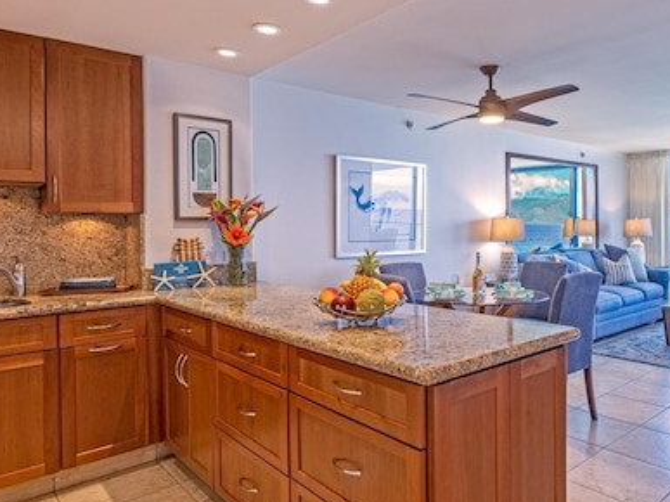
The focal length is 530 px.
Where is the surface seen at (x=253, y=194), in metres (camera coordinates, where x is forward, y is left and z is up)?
(4.04, 0.57, 0.41)

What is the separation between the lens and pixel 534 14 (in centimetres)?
276

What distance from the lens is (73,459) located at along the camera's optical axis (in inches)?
112

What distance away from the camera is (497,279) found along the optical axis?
5.78 meters

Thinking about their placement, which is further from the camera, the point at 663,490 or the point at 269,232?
the point at 269,232

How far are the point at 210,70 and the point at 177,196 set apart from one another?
870mm

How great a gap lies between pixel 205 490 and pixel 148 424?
0.54m

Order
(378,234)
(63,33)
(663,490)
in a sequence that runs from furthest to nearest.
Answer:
(378,234) > (63,33) > (663,490)

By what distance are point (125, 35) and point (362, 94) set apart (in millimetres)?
2044

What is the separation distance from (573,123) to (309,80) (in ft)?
10.6

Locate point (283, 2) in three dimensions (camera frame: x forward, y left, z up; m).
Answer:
(2.51, 0.22, 1.14)

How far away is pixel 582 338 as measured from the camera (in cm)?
325

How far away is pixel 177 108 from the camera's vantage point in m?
3.52

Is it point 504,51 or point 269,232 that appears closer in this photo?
point 504,51

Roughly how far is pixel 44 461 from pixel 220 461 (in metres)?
0.96

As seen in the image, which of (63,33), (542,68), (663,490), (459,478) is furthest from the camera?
(542,68)

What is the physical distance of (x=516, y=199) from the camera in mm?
6465

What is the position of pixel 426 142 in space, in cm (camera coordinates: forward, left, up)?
(526, -93, 108)

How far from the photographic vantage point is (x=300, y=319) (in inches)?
84.1

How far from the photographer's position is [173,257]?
3.50m

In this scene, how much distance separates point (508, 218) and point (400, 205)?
4.48ft

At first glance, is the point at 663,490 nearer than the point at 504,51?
Yes

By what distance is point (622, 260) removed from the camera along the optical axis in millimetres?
6428
